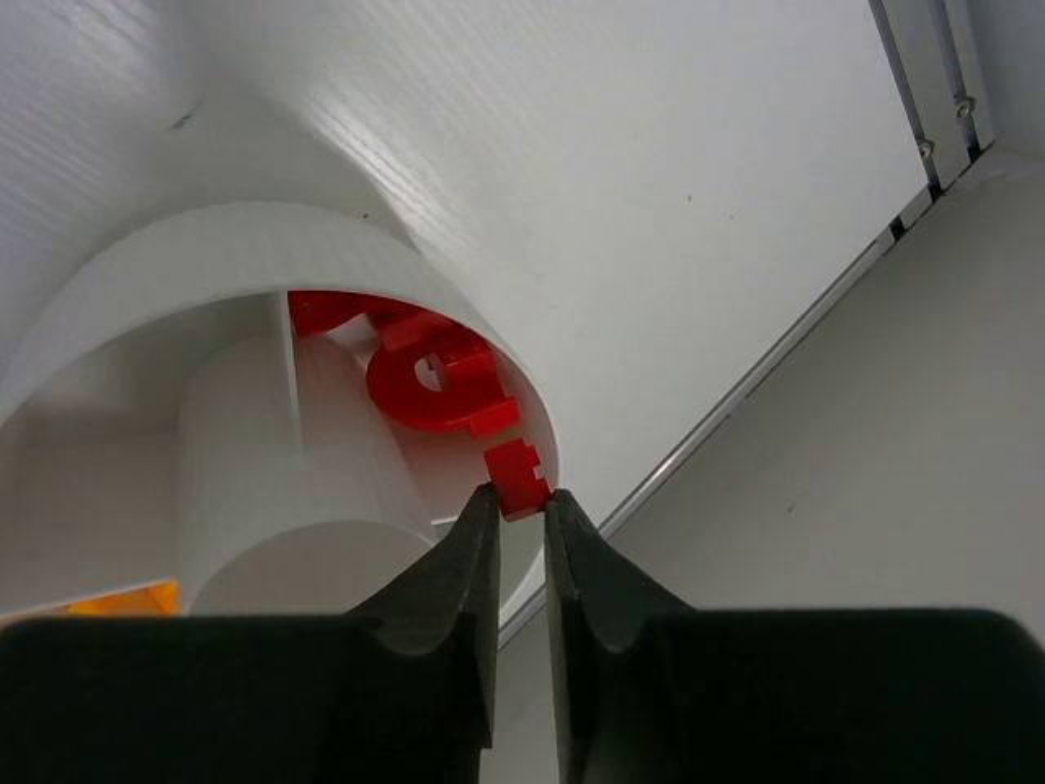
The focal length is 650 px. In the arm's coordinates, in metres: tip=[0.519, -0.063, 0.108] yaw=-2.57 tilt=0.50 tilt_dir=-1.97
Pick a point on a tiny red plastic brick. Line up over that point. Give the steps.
Tiny red plastic brick: pixel (524, 494)
Where the gripper would land: (427, 351)
Error right in the image ≈ -0.002 m
Error up in the image ≈ 0.006 m (measured parallel to the ground, though from here the point appears below the landing spot)
Image right, in the arm's axes = (cos(yaw), sin(yaw)) = (cos(-2.57), sin(-2.57)) = (-0.841, -0.541)
Image up, in the arm's axes = (-sin(yaw), cos(yaw)) = (0.541, -0.841)
Move = error right × image right + error up × image up = -0.002 × (-0.841, -0.541) + 0.006 × (0.541, -0.841) = (0.005, -0.004) m
New position = tip + move = (0.519, -0.063) + (0.005, -0.004) = (0.524, -0.067) m
Distance to move = √(0.005² + (-0.004)²) = 0.006 m
Lined up already (within 0.02 m)? 0.006 < 0.02, so yes
